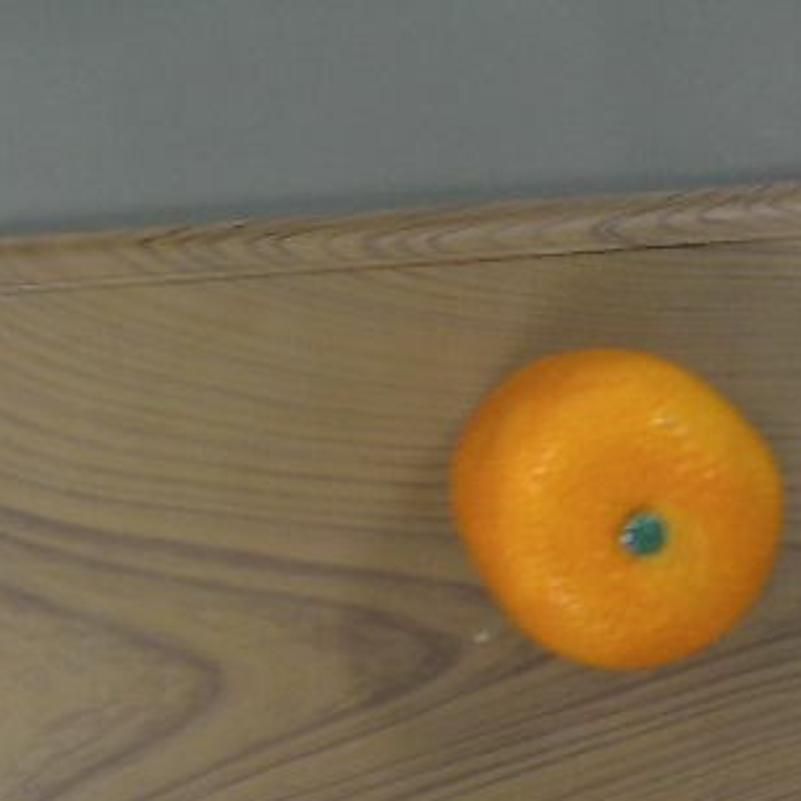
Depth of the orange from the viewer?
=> 10.3 in
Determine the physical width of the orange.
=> 2.9 in
